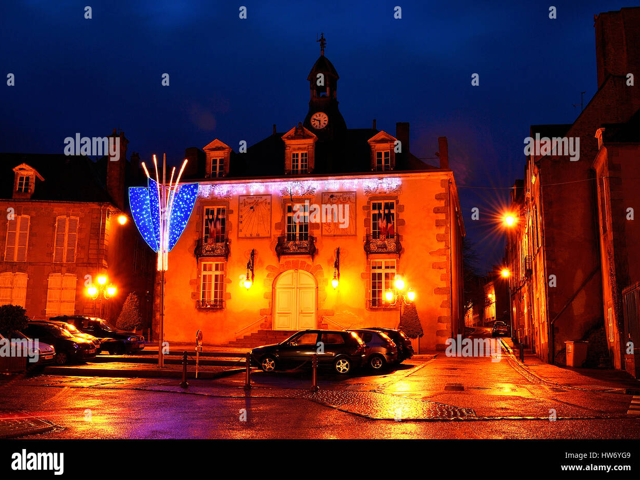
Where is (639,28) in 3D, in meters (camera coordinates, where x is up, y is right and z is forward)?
(8.18, 12.35, 23.87)

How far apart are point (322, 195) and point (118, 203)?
11.8 metres

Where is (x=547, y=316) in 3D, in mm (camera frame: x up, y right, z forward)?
(-2886, 8563, 23306)

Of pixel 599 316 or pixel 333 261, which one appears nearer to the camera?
pixel 599 316

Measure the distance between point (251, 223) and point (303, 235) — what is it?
2.72 metres

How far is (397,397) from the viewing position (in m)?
11.9

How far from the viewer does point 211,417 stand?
9.02 metres

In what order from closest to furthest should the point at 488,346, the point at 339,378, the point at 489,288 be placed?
the point at 339,378
the point at 488,346
the point at 489,288

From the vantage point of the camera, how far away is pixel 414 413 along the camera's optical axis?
9.65 meters

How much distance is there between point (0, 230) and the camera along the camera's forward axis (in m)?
31.6

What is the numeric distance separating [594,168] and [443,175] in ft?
24.5

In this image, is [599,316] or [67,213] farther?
[67,213]

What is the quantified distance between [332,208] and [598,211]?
12.1 meters

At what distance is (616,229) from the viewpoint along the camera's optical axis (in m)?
19.5

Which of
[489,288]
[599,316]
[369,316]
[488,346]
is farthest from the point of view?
[489,288]

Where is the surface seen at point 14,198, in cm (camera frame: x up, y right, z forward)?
(216, -1586, 3211)

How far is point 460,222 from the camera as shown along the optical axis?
42950 mm

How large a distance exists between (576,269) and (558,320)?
2.03 meters

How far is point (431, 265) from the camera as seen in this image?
1135 inches

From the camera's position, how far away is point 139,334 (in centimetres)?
2524

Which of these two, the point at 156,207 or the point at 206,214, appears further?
the point at 206,214

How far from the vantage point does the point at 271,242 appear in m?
30.4
